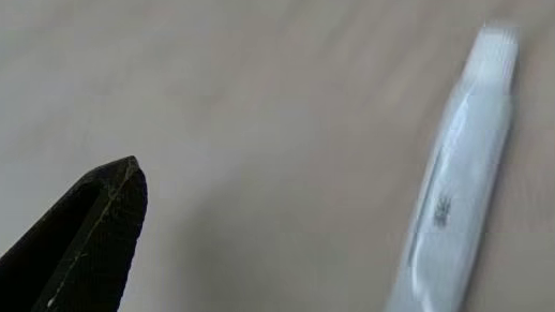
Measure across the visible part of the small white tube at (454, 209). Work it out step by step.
Actual size ≈ 1.3 cm
Edges: (418, 201), (484, 217)
Apparent size = √((484 − 418)² + (217 − 201)²) = 68 px
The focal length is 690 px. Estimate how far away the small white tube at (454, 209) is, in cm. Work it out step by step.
Depth = focal length × actual size / apparent size = 690 × 1.3 / 68 = 13.2 cm
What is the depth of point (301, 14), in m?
0.15
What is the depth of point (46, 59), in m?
0.15
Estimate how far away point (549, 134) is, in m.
0.15
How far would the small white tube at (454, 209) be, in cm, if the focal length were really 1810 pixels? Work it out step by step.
Depth = focal length × actual size / apparent size = 1810 × 1.3 / 68 = 34.6 cm
